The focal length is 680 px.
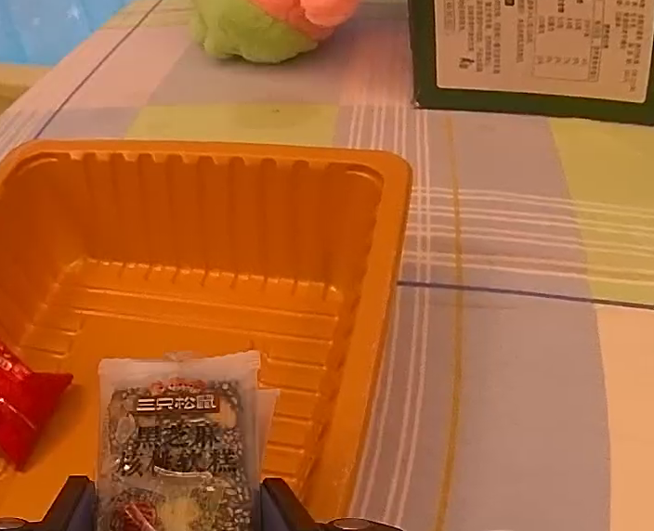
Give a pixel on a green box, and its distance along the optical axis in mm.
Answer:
[548,29], 428 mm

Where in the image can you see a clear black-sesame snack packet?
(177,485)

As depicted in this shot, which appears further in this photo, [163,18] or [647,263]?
[163,18]

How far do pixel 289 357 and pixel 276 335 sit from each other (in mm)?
16

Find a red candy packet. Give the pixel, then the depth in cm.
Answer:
(2, 378), 27.1 cm

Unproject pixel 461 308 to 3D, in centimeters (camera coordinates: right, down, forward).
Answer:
(6.7, 2.0, 34.0)

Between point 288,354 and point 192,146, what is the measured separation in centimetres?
11.3

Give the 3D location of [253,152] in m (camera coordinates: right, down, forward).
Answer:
(-0.035, -0.055, 0.334)

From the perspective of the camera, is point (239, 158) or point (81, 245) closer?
point (239, 158)

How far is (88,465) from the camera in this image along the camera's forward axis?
0.277 metres

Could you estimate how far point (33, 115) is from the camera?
519 mm

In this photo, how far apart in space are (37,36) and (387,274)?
3.755 feet

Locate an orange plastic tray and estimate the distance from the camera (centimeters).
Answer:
(223,168), 33.6 centimeters

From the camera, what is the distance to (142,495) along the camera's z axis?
0.131 metres

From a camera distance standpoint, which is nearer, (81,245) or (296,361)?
(296,361)

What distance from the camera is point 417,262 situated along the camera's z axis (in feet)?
1.202

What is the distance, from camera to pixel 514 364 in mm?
313

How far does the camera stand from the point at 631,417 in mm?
287

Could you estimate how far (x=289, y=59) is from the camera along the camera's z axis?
1.801 feet

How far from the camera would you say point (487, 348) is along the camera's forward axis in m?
0.321

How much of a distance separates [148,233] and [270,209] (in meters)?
0.071
